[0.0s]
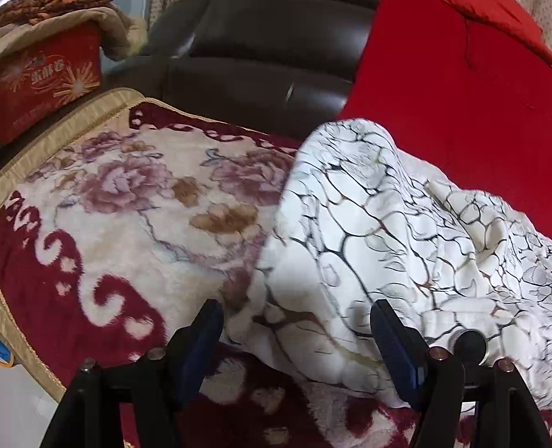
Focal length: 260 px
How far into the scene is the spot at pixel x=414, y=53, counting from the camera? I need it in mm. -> 380 mm.
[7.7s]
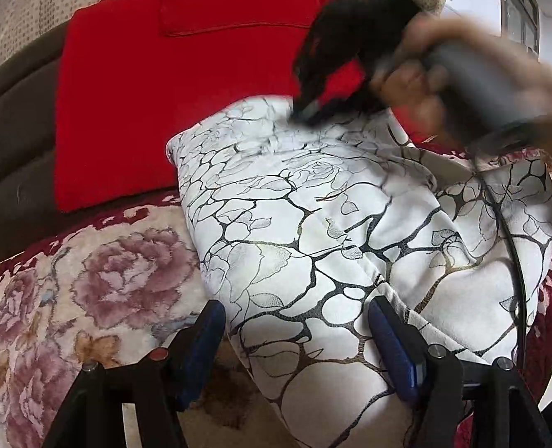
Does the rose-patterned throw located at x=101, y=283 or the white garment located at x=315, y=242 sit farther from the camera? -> The rose-patterned throw.
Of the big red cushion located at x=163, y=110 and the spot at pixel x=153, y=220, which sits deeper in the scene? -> The big red cushion located at x=163, y=110.
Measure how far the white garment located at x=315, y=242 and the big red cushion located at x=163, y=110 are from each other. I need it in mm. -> 387 mm.
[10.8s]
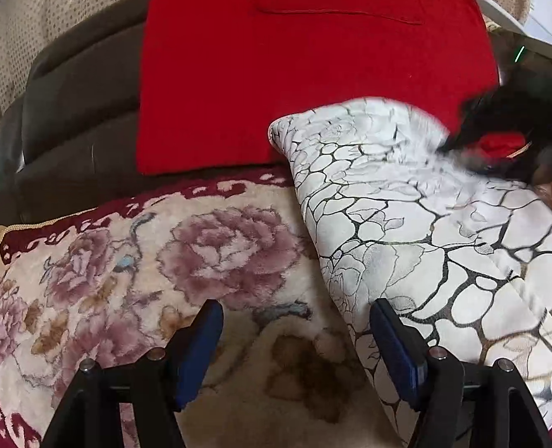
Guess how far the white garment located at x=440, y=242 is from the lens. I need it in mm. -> 119 mm.
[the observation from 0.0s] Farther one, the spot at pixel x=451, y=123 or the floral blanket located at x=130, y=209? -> The spot at pixel x=451, y=123.
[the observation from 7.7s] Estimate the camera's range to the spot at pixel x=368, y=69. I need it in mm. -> 126 mm.
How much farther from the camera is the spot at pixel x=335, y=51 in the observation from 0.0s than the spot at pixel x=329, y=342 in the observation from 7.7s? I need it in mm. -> 338 mm.
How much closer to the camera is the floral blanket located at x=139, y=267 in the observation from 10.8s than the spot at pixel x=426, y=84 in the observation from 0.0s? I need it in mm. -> 161 mm.
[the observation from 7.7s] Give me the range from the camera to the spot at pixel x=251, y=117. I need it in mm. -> 245 mm.
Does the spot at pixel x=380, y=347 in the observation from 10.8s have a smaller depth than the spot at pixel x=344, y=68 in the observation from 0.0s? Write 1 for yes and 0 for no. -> 1
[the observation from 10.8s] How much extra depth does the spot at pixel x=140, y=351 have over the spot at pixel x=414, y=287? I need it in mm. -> 51 mm.
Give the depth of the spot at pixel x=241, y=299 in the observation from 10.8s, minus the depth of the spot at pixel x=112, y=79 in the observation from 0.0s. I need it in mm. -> -264 mm.
